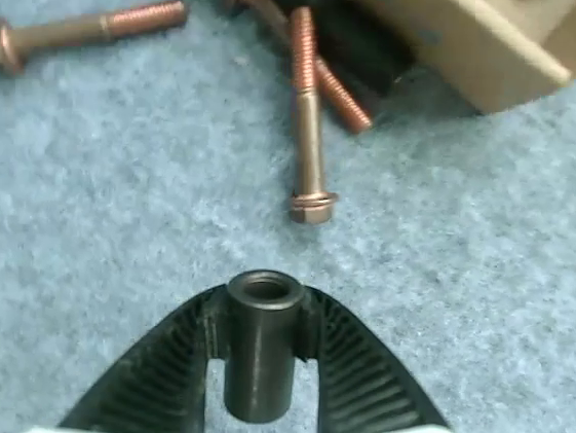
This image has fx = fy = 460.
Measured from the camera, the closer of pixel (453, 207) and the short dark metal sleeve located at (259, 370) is the short dark metal sleeve located at (259, 370).
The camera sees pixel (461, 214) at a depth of 18.1 cm.
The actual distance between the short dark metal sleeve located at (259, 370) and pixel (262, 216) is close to 8.0 cm.
